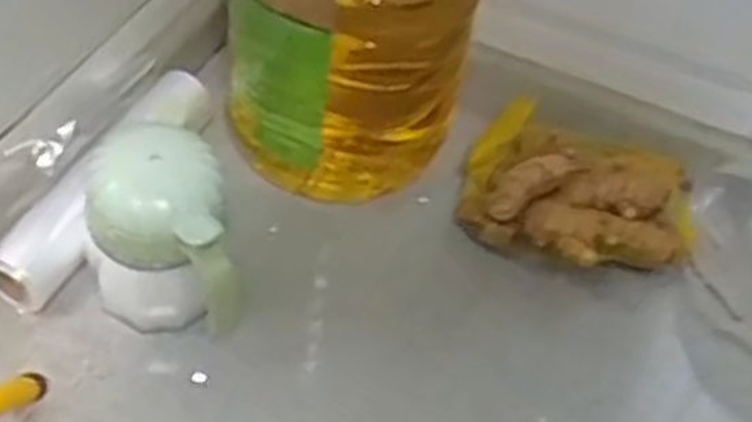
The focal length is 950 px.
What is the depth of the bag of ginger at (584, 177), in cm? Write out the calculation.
Edge pixels: (465, 158), (687, 252)
Real span ≈ 16.2 cm
Span in pixels = √((687 − 465)² + (252 − 158)²) = 241 px
Depth = focal length × real span ÷ span in pixels = 950 × 16.2 ÷ 241 = 63.9 cm
